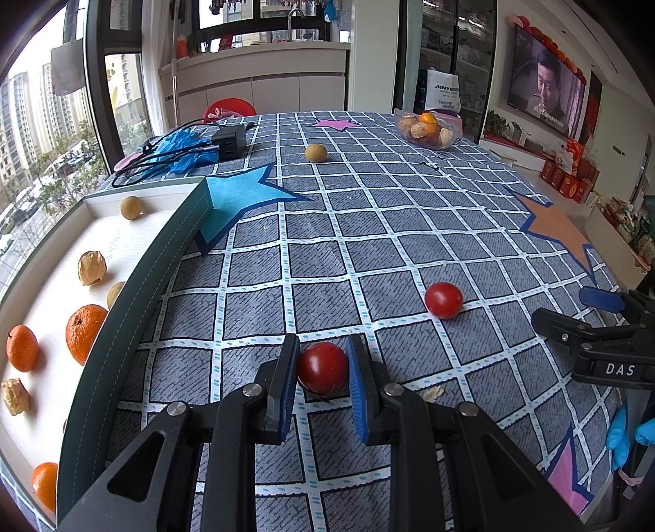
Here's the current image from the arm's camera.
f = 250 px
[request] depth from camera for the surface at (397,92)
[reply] 118.4 cm
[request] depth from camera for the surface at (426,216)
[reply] 20.9 cm
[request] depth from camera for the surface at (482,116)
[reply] 154.5 cm
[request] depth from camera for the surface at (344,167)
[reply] 28.1 cm
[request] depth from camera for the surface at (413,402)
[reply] 6.9 cm
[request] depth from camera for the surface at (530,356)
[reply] 11.6 cm
